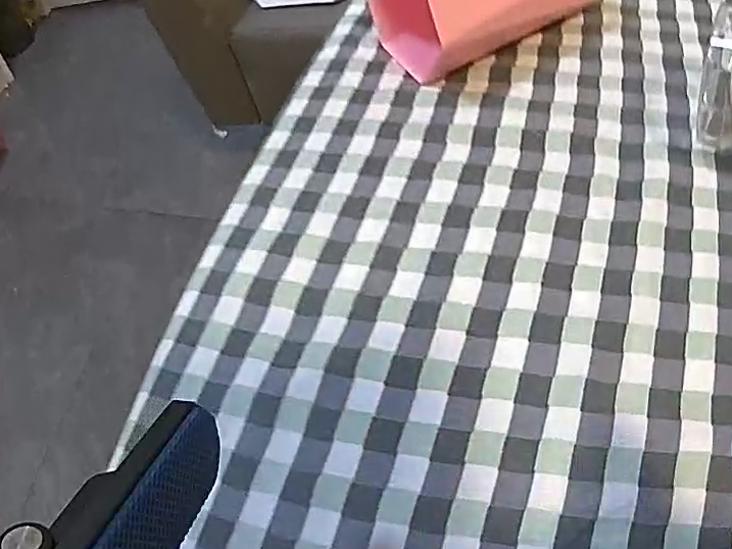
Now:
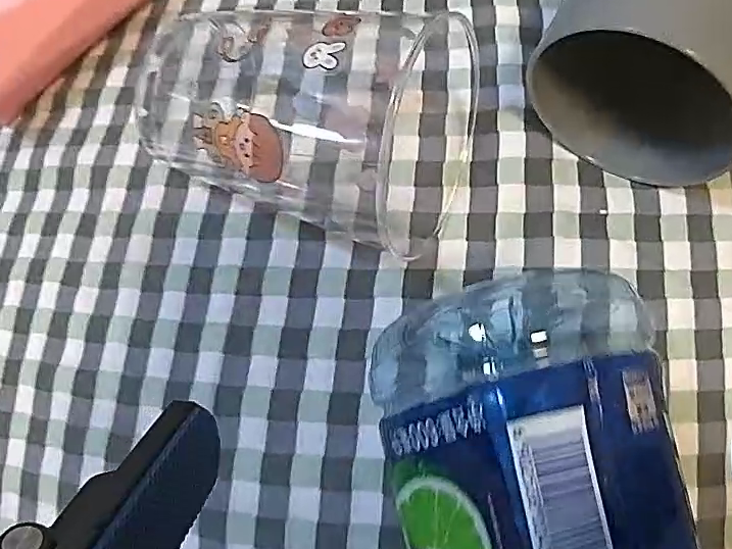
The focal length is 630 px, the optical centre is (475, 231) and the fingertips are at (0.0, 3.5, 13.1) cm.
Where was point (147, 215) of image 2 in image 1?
[656, 183]
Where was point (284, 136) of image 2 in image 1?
out of view
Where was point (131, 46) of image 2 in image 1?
[574, 43]
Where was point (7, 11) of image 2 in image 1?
out of view
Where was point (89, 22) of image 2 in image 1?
[540, 7]
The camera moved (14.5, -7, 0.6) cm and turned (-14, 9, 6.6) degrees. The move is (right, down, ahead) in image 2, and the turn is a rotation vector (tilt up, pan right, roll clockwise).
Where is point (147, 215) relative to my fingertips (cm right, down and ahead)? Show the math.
Same point in image 1: (656, 183)
Lens distortion: too large to triangulate
Depth ≈ 20.9 cm
Right of the camera ≈ -12.0 cm
Down from the camera ≈ -0.6 cm
Offset = (right, down, depth) − fingertips = (-12.0, -0.6, 20.9) − (0.0, 3.5, 13.1) = (-12.0, -4.1, 7.8) cm
Between the fingers? no
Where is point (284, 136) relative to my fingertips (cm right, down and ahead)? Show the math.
Same point in image 1: out of view, so can't triangulate
Depth ≈ 15.8 cm
Right of the camera ≈ -5.0 cm
Down from the camera ≈ -2.5 cm
Offset = (right, down, depth) − fingertips = (-5.0, -2.5, 15.8) − (0.0, 3.5, 13.1) = (-5.0, -6.0, 2.7) cm
Between the fingers? no
